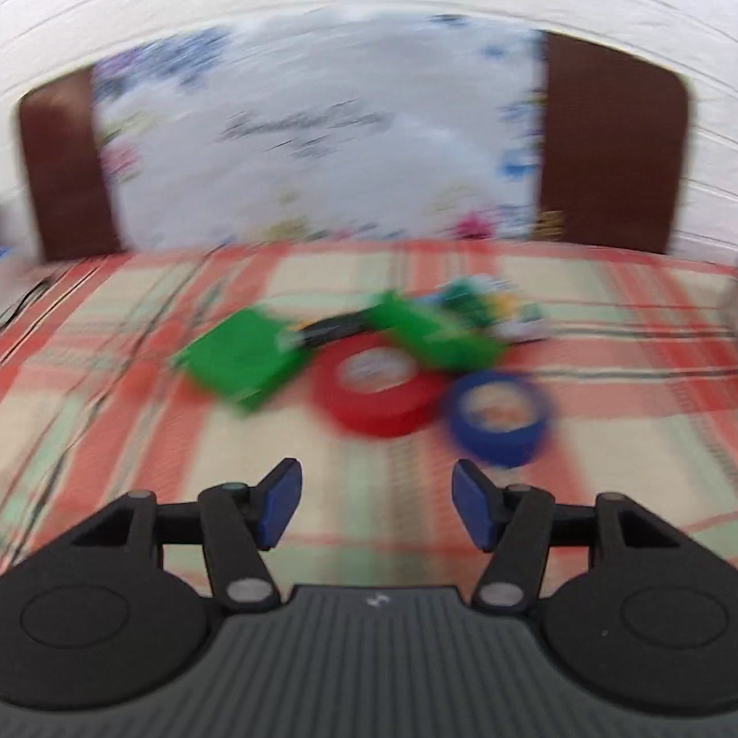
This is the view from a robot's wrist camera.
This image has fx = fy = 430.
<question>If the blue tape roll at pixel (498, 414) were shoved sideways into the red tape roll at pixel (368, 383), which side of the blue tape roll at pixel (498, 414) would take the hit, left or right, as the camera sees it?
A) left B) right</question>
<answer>A) left</answer>
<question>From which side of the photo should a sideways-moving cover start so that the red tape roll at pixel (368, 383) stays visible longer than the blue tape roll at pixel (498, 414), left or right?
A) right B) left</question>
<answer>A) right</answer>
